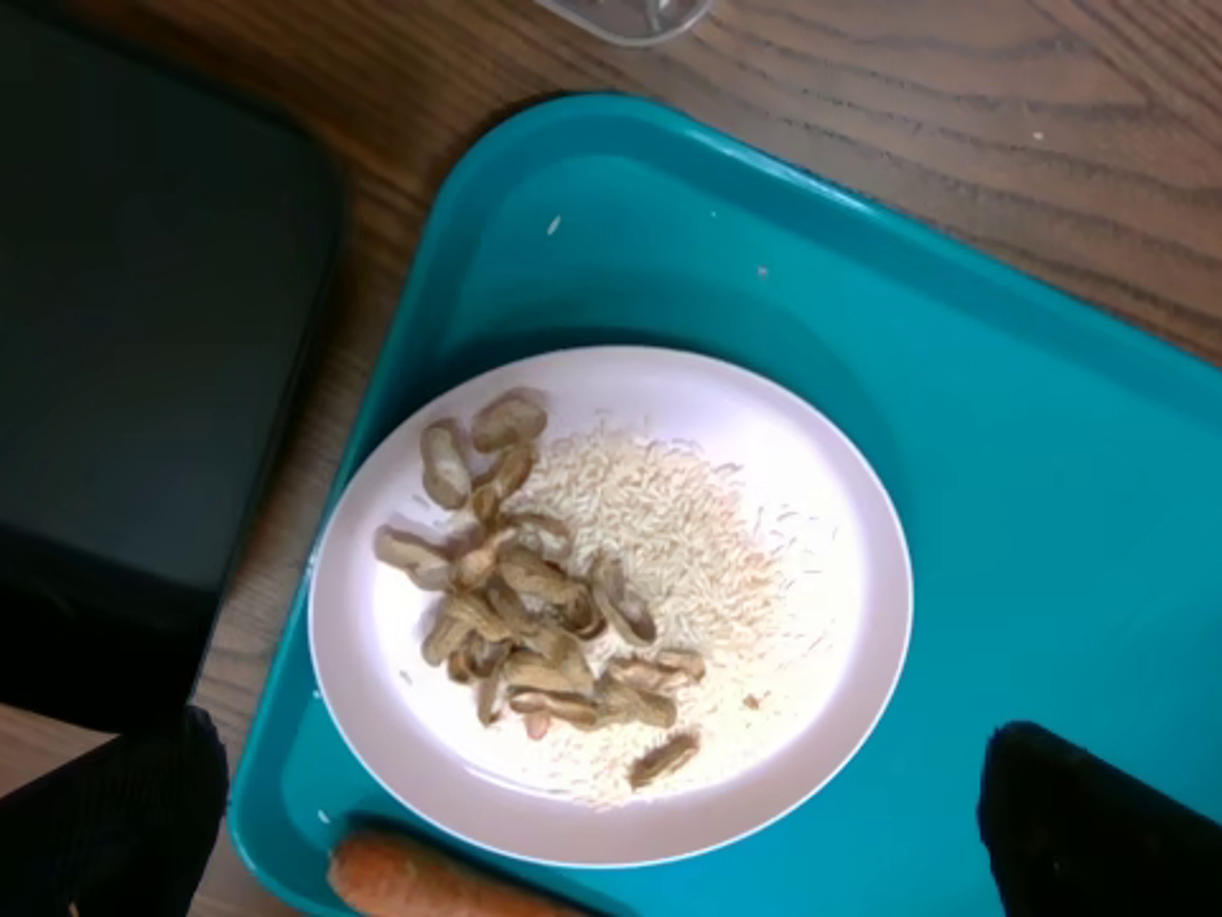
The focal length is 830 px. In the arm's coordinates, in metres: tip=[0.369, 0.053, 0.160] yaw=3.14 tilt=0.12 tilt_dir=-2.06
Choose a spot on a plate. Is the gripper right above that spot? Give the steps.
Plate: pixel (673, 396)
Where the gripper would land: (574, 389)
Error right in the image ≈ 0.029 m
Error up in the image ≈ -0.003 m
Image right, in the arm's axes = (cos(yaw), sin(yaw)) = (cos(3.14), sin(3.14)) = (-1.000, 0.002)
Image up, in the arm's axes = (-sin(yaw), cos(yaw)) = (-0.002, -1.000)
Move = error right * image right + error up * image up = 0.029 * (-1.000, 0.002) + (-0.003) * (-0.002, -1.000) = (-0.029, 0.003) m
New position = tip + move = (0.369, 0.053) + (-0.029, 0.003) = (0.340, 0.056) m
Distance to move = sqrt((-0.029)^2 + 0.003^2) = 0.029 m
Lined up (within 0.02 m)? 0.029 >= 0.02, so no
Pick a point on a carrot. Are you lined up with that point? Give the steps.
Carrot: pixel (395, 877)
Where the gripper would land: (574, 389)
Error right in the image ≈ -0.065 m
Error up in the image ≈ -0.177 m
Image right, in the arm's axes = (cos(yaw), sin(yaw)) = (cos(3.14), sin(3.14)) = (-1.000, 0.002)
Image up, in the arm's axes = (-sin(yaw), cos(yaw)) = (-0.002, -1.000)
Move = error right * image right + error up * image up = -0.065 * (-1.000, 0.002) + (-0.177) * (-0.002, -1.000) = (0.065, 0.177) m
New position = tip + move = (0.369, 0.053) + (0.065, 0.177) = (0.434, 0.230) m
Distance to move = sqrt(0.065^2 + 0.177^2) = 0.189 m
Lined up (within 0.02 m)? 0.189 >= 0.02, so no
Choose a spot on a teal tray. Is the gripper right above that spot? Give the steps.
Teal tray: pixel (1159, 526)
Where the gripper would land: (574, 389)
Error right in the image ≈ 0.195 m
Error up in the image ≈ -0.050 m
Image right, in the arm's axes = (cos(yaw), sin(yaw)) = (cos(3.14), sin(3.14)) = (-1.000, 0.002)
Image up, in the arm's axes = (-sin(yaw), cos(yaw)) = (-0.002, -1.000)
Move = error right * image right + error up * image up = 0.195 * (-1.000, 0.002) + (-0.050) * (-0.002, -1.000) = (-0.195, 0.050) m
New position = tip + move = (0.369, 0.053) + (-0.195, 0.050) = (0.174, 0.103) m
Distance to move = sqrt((-0.195)^2 + 0.050^2) = 0.201 m
Lined up (within 0.02 m)? 0.201 >= 0.02, so no
